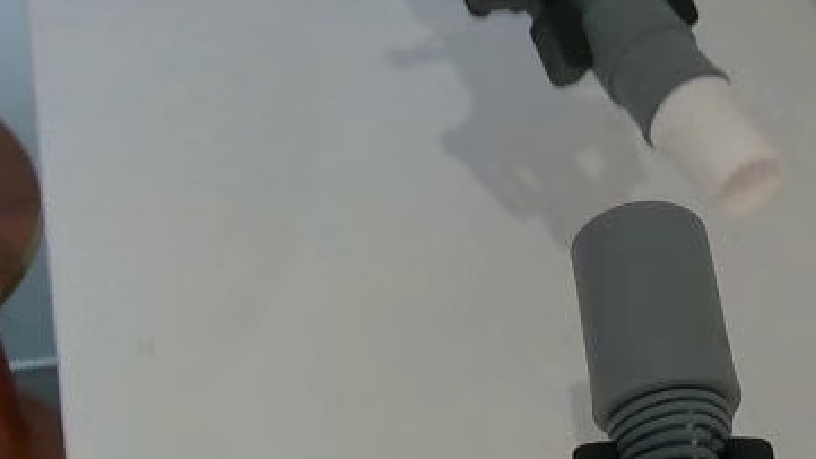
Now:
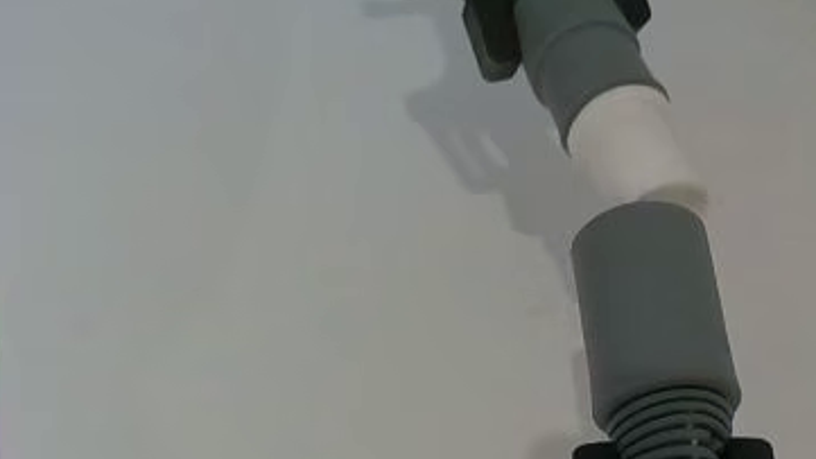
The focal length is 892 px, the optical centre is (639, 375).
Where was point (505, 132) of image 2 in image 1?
[526, 172]
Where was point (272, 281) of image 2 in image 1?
[314, 314]
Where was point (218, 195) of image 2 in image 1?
[260, 235]
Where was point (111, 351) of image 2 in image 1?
[166, 381]
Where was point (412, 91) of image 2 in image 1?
[438, 136]
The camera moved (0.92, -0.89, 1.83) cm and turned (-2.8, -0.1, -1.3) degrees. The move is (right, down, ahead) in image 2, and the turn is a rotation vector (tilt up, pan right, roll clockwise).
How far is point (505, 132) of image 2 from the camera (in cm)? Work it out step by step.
Same point in image 1: (526, 172)
Lens distortion: small
With the camera's turn undone = (526, 172) rotated by (2.8, 0.1, 1.3) degrees = (531, 123)
Parallax in x = 531 - 505 = 26 px
Pixels from centre = 531 - 639 = -108 px
Depth = (focal length · move right - pixels from centre · move ahead) / parallax = (892 · 0.92 - (-108) · 1.83) / 26 = (820.64 - (-197.64)) / 26 = 1018.28 / 26 = 39.2 cm
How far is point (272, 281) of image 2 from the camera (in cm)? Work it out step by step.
Same point in image 1: (314, 314)
Lens distortion: small
With the camera's turn undone = (314, 314) rotated by (2.8, 0.1, 1.3) degrees = (316, 263)
Parallax in x = 316 - 272 = 44 px
Pixels from centre = 316 - 639 = -323 px
Depth = (focal length · move right - pixels from centre · move ahead) / parallax = (892 · 0.92 - (-323) · 1.83) / 44 = (820.64 - (-591.09)) / 44 = 1411.73 / 44 = 32.1 cm
